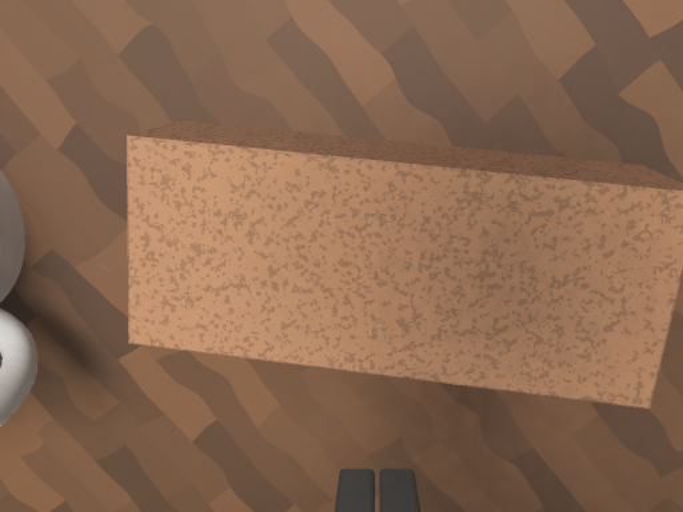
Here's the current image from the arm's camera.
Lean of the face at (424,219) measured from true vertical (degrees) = 90
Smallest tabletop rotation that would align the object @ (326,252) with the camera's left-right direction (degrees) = 5
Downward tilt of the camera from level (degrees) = 73
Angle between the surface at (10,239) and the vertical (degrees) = 4
